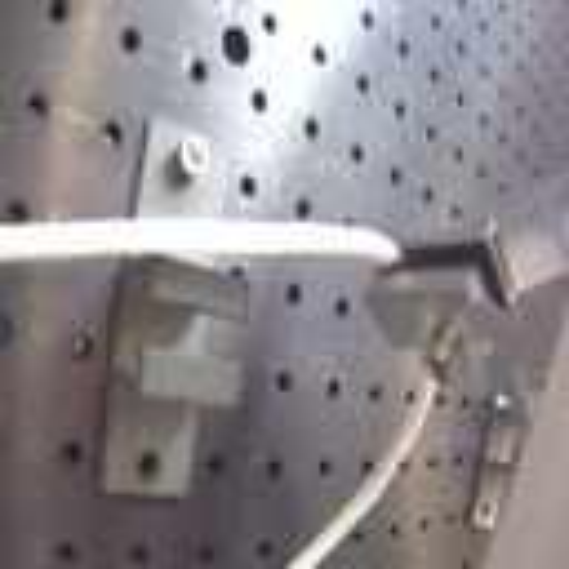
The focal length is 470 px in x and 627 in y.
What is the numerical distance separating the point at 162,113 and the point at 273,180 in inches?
1.77

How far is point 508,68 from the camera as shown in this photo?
27.8cm

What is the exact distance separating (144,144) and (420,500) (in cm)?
17.9

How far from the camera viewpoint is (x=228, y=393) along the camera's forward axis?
0.125 metres

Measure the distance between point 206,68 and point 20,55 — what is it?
0.062 m

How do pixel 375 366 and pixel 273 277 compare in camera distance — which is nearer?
pixel 273 277

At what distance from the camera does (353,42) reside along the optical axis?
0.191m

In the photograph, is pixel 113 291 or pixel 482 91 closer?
pixel 113 291

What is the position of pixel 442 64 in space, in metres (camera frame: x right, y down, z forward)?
(0.082, -0.090, 0.230)

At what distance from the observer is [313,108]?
17.8cm

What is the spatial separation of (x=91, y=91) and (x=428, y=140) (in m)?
0.161

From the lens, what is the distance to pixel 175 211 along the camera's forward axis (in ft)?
0.467

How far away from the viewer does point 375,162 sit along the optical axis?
7.81 inches

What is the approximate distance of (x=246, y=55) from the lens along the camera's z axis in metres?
0.162

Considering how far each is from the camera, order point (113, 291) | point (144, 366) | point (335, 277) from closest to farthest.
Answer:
point (144, 366), point (113, 291), point (335, 277)

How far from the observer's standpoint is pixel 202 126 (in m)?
0.150

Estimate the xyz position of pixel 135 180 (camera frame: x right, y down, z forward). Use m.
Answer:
(-0.047, -0.025, 0.137)
